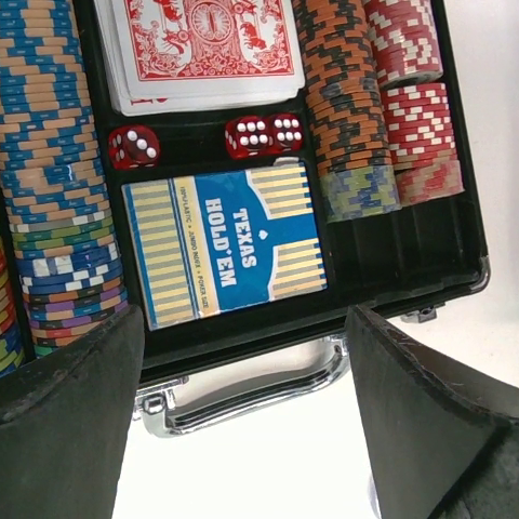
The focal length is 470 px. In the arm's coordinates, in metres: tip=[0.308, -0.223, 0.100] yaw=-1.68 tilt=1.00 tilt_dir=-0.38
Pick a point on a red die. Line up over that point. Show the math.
Red die: at (134, 151)
Spot straight below the gripper: (192, 310)
Error right in the image ≈ -0.026 m
Error up in the image ≈ 0.070 m
Image right, in the arm's axes = (cos(yaw), sin(yaw)) = (cos(-1.68), sin(-1.68)) = (-0.109, -0.994)
Image up, in the arm's axes = (-sin(yaw), cos(yaw)) = (0.994, -0.109)
Move = error right × image right + error up × image up = -0.026 × (-0.109, -0.994) + 0.070 × (0.994, -0.109) = (0.072, 0.018) m
Target = tip + move = (0.308, -0.223) + (0.072, 0.018) = (0.380, -0.205) m
Distance to move = √(0.072² + 0.018²) = 0.074 m
Lined up before the move (within 0.02 m)? 0.074 ≥ 0.02, so no
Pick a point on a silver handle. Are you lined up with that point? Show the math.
Silver handle: at (169, 424)
Spot straight below the gripper: (192, 310)
Error right in the image ≈ -0.006 m
Error up in the image ≈ -0.054 m
Image right, in the arm's axes = (cos(yaw), sin(yaw)) = (cos(-1.68), sin(-1.68)) = (-0.109, -0.994)
Image up, in the arm's axes = (-sin(yaw), cos(yaw)) = (0.994, -0.109)
Move = error right × image right + error up × image up = -0.006 × (-0.109, -0.994) + (-0.054) × (0.994, -0.109) = (-0.053, 0.012) m
Target = tip + move = (0.308, -0.223) + (-0.053, 0.012) = (0.255, -0.211) m
Distance to move = √((-0.053)² + 0.012²) = 0.054 m
Lined up (within 0.02 m)? 0.054 ≥ 0.02, so no
